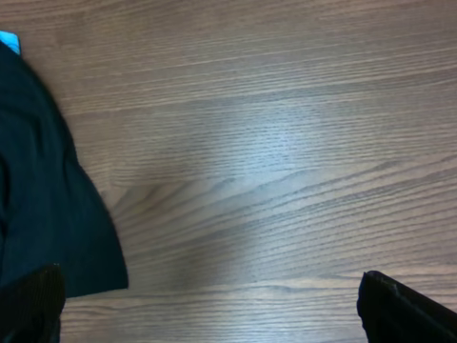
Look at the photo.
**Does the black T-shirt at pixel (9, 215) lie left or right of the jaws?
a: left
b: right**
a

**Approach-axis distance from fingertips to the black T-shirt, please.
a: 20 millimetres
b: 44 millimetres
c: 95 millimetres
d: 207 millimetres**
d

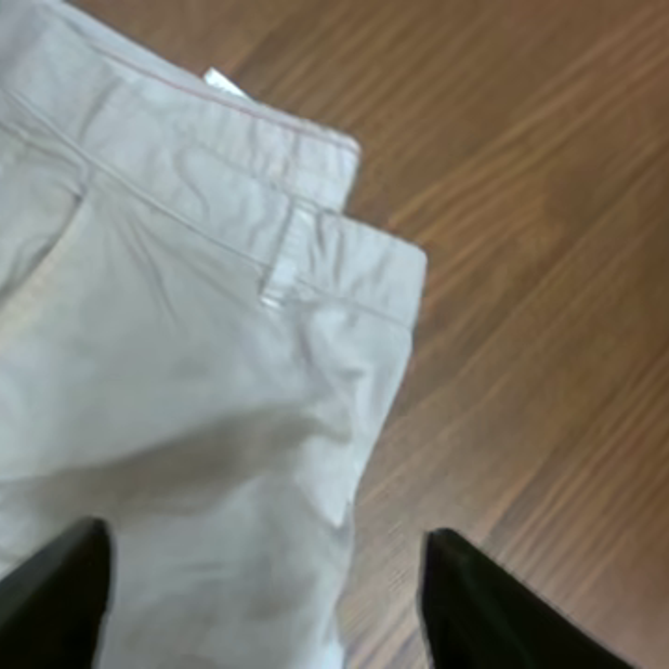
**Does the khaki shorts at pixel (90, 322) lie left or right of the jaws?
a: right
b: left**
b

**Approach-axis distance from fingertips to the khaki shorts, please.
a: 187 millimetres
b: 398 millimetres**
a

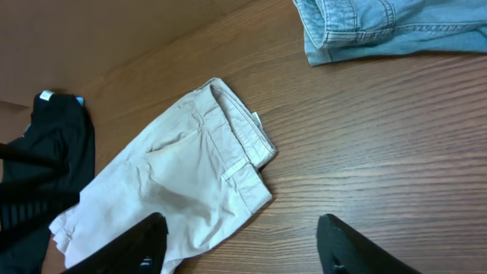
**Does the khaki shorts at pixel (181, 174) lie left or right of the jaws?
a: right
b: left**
b

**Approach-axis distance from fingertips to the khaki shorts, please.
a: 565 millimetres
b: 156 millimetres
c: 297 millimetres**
c

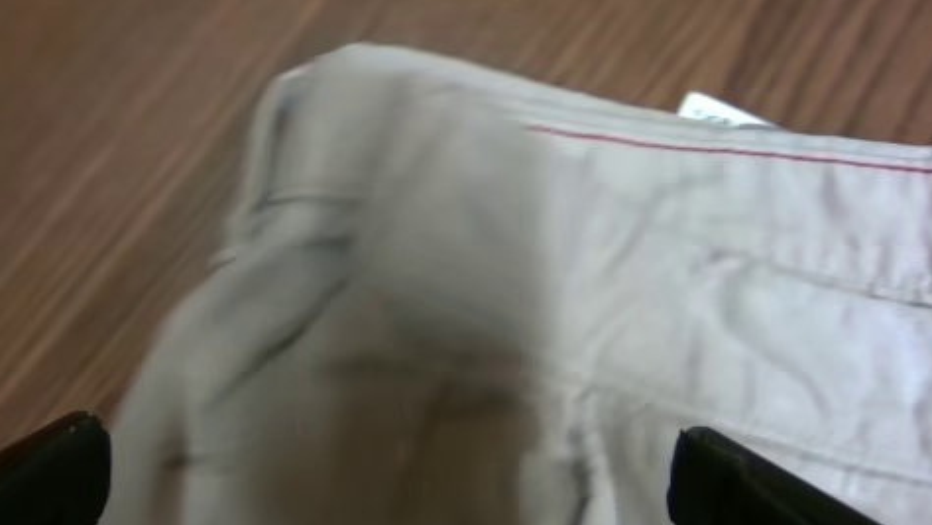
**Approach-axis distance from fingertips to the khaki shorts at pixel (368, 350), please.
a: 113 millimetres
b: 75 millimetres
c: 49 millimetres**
c

